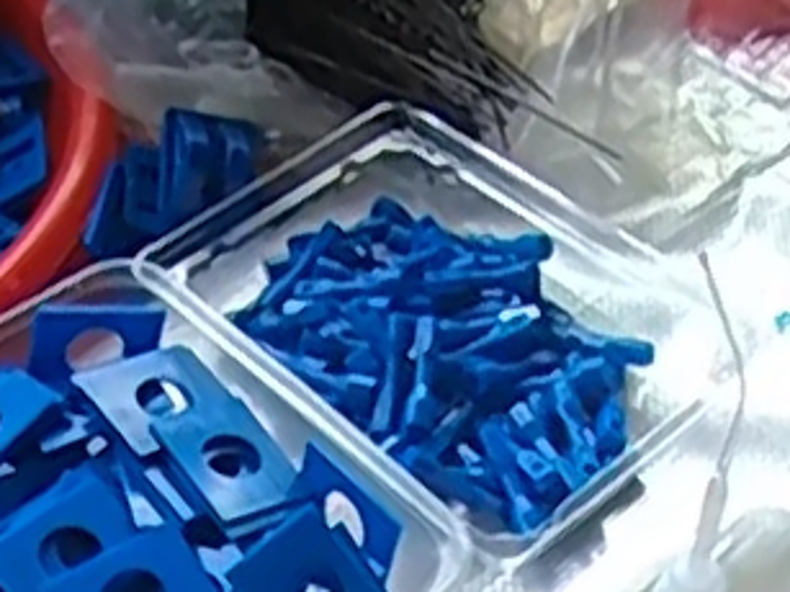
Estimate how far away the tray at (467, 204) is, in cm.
48.1
